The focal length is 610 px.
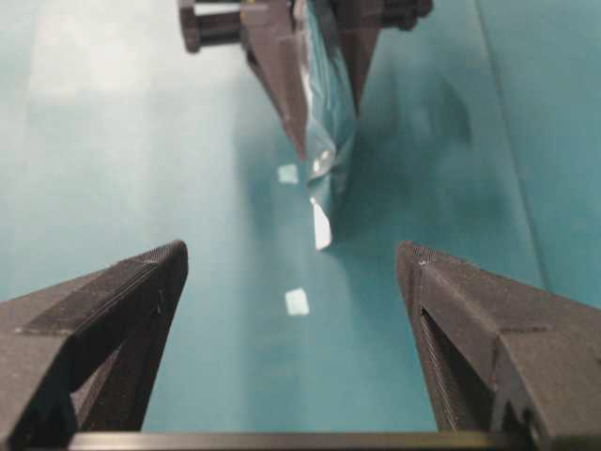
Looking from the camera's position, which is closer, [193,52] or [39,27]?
[193,52]

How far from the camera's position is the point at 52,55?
44.1cm

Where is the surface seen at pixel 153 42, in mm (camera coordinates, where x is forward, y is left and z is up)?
(444, 104, 139)

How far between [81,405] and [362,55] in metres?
0.274

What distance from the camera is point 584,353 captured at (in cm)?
8.2

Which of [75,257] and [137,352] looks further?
[75,257]

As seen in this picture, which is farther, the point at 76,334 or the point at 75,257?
the point at 75,257

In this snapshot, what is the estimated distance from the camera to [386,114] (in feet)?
1.374

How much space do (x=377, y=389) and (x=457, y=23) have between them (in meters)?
0.269

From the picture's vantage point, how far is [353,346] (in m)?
0.362

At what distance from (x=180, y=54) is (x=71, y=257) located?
6.48 inches

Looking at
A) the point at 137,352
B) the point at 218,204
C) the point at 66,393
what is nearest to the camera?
the point at 66,393

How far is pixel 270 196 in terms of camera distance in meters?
0.398

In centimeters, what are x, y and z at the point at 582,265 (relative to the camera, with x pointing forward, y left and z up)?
(37.9, -17.7, -1.9)

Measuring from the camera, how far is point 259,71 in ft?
1.142

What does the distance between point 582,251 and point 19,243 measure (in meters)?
0.356

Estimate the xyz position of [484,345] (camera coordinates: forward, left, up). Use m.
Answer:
(0.096, -0.029, -0.017)

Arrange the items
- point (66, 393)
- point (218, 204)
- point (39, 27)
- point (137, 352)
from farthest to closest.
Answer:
point (39, 27) > point (218, 204) > point (137, 352) > point (66, 393)

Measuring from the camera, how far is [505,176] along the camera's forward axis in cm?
40.1

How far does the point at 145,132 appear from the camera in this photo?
16.40 inches

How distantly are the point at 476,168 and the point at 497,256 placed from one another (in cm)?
6.1

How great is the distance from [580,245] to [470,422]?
307mm

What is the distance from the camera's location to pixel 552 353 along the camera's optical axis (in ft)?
0.272
